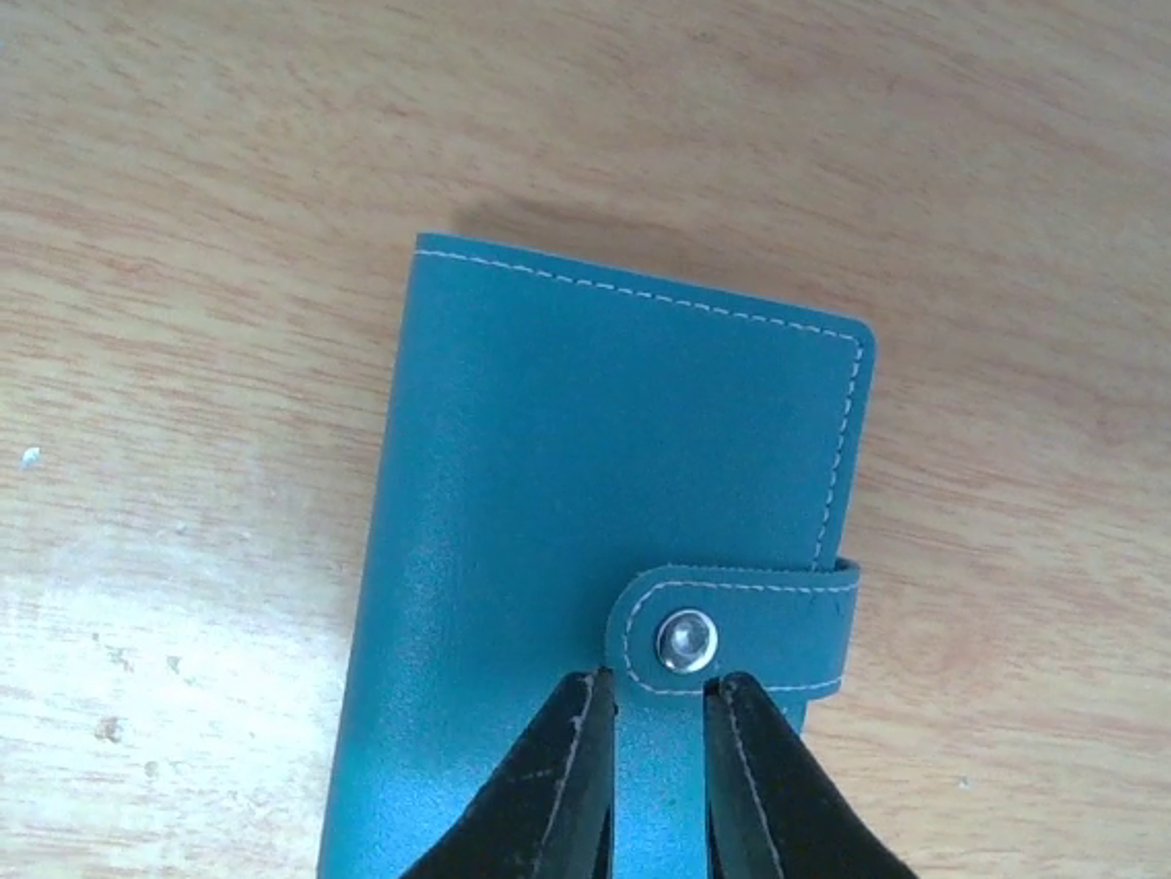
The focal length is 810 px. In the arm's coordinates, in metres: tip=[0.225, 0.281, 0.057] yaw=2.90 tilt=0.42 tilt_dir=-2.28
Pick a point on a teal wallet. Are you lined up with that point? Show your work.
Teal wallet: at (621, 450)
Where the gripper would land: (630, 654)
Error right in the image: about 0.000 m
Error up in the image: about 0.030 m
Image right, in the arm's axes = (cos(yaw), sin(yaw)) = (cos(2.90), sin(2.90)) = (-0.971, 0.239)
Image up, in the arm's axes = (-sin(yaw), cos(yaw)) = (-0.239, -0.971)
Move = error right * image right + error up * image up = 0.000 * (-0.971, 0.239) + 0.030 * (-0.239, -0.971) = (-0.007, -0.029) m
Goal = tip + move = (0.225, 0.281) + (-0.007, -0.029) = (0.218, 0.252) m
Length of the move = sqrt((-0.007)^2 + (-0.029)^2) = 0.030 m
Lined up (within 0.02 m)? 0.030 >= 0.02, so no
